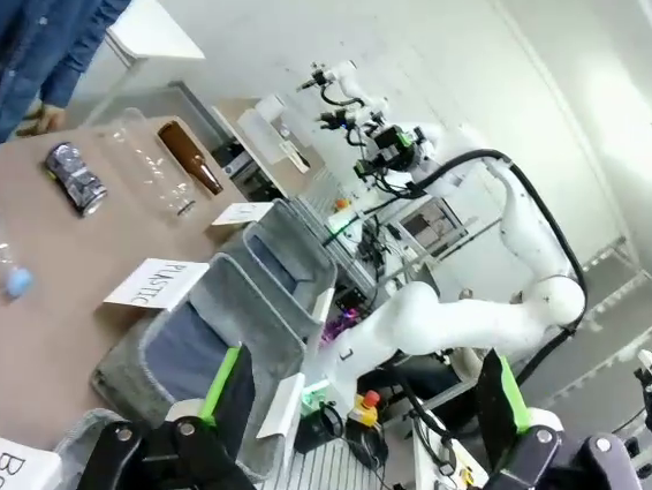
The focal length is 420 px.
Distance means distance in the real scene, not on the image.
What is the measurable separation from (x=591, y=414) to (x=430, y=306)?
2.453 metres

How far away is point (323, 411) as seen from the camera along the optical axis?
2.897 feet

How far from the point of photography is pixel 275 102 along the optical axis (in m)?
2.235

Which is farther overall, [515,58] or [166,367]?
[515,58]

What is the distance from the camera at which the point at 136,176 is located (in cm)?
71.6

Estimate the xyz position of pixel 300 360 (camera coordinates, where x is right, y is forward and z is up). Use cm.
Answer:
(-4.2, 64.7, -18.3)

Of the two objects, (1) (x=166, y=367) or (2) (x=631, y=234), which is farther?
(2) (x=631, y=234)

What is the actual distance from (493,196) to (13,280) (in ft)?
10.794

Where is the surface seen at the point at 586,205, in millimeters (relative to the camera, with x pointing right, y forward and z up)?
(2238, 3101, 355)

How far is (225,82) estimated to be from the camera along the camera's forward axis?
325.7 centimetres

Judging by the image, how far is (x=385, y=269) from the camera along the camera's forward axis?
2.257m

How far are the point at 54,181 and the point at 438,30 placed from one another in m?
3.031

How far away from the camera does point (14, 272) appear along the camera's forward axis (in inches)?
14.26

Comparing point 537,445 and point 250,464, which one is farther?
point 250,464

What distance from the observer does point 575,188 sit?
10.046ft

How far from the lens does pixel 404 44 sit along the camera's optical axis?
290.6 centimetres

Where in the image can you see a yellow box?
[365, 405]

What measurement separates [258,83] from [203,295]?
295.6cm
